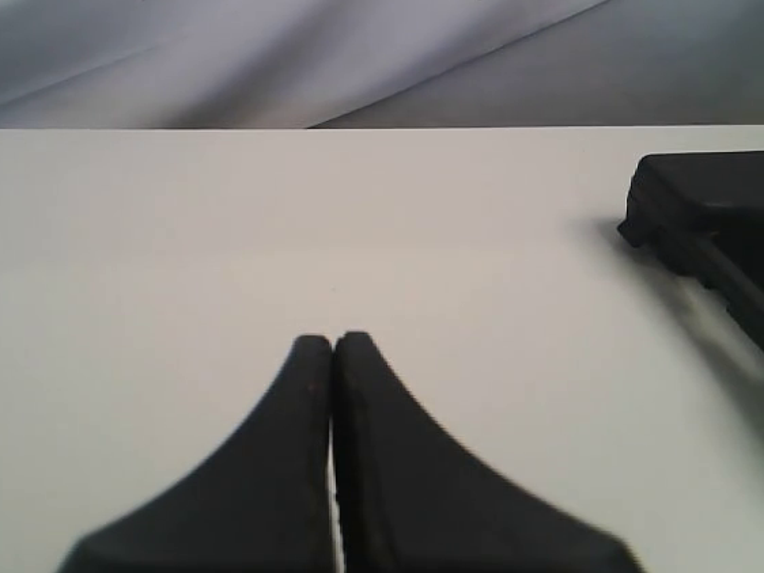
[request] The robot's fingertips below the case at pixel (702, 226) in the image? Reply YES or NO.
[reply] YES.
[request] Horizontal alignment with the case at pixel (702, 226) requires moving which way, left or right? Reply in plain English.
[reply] Going by the photo, right.
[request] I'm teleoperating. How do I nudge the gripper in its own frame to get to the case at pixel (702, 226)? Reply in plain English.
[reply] Shift 0.238 m to the right, 0.077 m down and 0.304 m forward.
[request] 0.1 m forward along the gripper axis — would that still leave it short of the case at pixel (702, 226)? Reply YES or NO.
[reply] YES.
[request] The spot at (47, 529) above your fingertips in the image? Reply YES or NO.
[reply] NO.
